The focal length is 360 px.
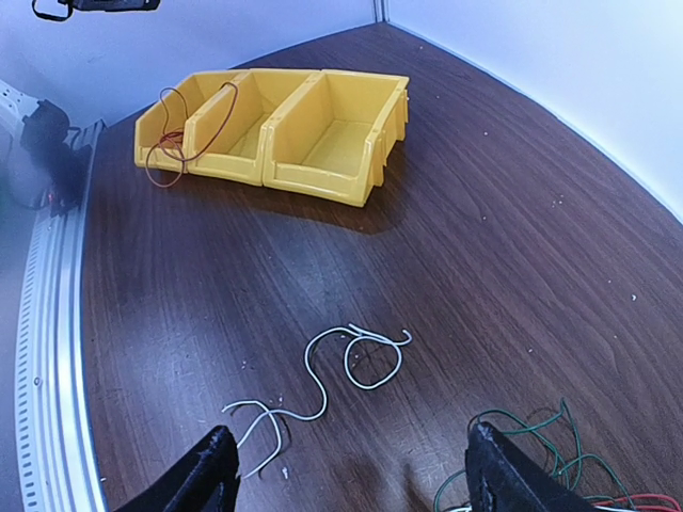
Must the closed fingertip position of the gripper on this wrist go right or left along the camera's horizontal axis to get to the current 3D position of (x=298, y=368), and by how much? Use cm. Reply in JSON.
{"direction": "left", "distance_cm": 4.2}

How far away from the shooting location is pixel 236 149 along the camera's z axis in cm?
47.7

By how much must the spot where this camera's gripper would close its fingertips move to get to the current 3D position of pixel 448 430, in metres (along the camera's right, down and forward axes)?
(0.076, 0.080, 0.154)

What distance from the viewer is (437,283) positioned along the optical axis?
32.4 centimetres

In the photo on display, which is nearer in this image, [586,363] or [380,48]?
[586,363]

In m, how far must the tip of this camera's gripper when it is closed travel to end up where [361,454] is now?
0.181

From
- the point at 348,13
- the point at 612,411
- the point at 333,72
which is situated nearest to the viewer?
the point at 612,411

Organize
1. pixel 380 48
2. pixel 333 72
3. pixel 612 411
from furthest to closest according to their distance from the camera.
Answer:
pixel 380 48
pixel 333 72
pixel 612 411

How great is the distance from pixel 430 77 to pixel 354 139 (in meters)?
0.217

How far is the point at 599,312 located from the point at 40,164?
79.7 cm

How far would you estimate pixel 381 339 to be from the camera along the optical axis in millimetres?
299

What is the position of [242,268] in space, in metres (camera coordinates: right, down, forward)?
(-0.107, 0.015, 0.361)

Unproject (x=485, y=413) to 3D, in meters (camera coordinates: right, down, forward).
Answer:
(0.108, 0.124, 0.249)

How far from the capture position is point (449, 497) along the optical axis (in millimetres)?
216

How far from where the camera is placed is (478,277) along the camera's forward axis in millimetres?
321

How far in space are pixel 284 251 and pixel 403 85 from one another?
23.7cm

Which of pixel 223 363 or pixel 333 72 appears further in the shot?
pixel 333 72

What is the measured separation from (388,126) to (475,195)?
0.406 ft

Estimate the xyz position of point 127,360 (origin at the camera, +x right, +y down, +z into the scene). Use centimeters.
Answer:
(-22.3, 10.8, 31.1)

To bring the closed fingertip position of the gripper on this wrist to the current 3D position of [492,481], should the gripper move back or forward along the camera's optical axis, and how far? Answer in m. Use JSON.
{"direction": "back", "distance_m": 0.019}

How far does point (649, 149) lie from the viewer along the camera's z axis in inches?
13.86

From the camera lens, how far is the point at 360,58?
0.621 m

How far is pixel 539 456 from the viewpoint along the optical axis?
0.725 ft

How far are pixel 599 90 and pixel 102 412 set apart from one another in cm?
71.9

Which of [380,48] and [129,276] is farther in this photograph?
[380,48]

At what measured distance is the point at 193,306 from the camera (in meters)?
0.340

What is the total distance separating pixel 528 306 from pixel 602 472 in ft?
0.534
